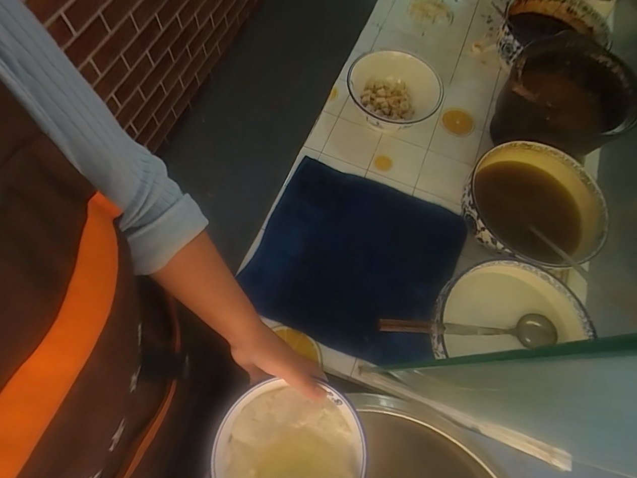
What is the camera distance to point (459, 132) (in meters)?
0.754

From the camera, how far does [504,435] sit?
1.725 ft

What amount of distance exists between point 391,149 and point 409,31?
363 millimetres

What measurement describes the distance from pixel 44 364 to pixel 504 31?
36.66 inches

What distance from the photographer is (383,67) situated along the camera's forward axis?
29.59 inches

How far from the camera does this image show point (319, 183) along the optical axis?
0.679 m

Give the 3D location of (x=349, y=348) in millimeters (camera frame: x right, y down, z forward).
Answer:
(51, 177, 565)

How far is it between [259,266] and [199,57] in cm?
128.9

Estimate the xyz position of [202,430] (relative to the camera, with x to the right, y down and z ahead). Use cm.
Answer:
(-20.6, 34.1, 62.2)

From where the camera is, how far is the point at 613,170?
843 mm

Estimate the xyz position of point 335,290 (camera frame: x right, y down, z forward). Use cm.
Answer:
(2.9, 8.9, 60.9)

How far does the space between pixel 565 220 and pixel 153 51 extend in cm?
136.0

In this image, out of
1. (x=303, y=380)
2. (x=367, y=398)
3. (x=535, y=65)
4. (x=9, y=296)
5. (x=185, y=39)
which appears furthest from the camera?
(x=185, y=39)

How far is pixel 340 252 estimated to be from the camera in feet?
2.067

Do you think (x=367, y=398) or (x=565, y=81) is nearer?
(x=367, y=398)

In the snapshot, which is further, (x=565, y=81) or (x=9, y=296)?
(x=565, y=81)

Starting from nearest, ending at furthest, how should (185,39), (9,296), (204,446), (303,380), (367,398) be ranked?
1. (9,296)
2. (303,380)
3. (367,398)
4. (204,446)
5. (185,39)

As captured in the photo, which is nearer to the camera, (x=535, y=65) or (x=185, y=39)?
(x=535, y=65)

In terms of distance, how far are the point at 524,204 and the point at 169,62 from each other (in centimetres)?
132.4

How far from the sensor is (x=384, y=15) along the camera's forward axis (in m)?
0.892

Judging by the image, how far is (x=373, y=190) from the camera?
0.683 metres

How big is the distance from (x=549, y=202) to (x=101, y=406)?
717mm

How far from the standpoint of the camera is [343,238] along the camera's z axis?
63.9 centimetres
